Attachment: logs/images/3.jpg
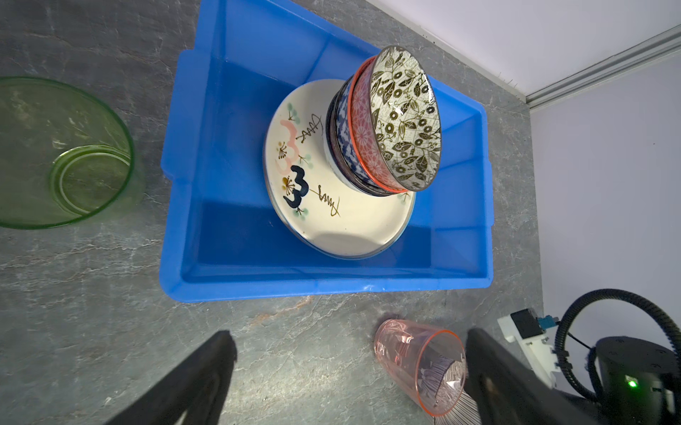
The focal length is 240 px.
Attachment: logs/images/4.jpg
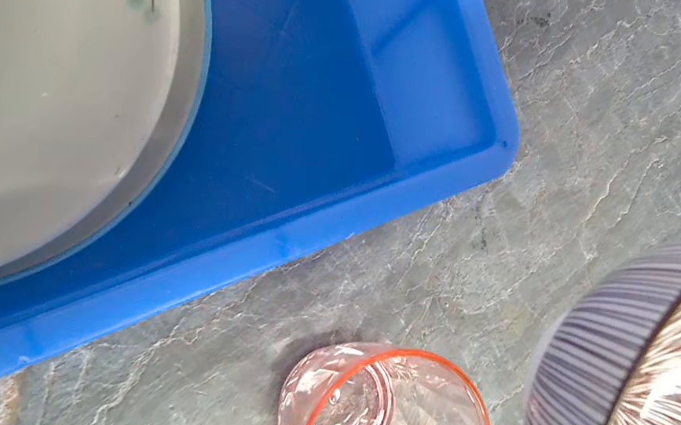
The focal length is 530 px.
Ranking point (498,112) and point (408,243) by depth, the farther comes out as point (408,243).
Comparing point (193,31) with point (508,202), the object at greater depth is point (508,202).
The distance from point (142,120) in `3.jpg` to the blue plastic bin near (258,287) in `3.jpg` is 201 mm.
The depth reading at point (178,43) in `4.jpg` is 225 mm.
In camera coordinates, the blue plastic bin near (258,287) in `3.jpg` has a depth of 180 mm.
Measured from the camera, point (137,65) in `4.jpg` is 224 mm away.
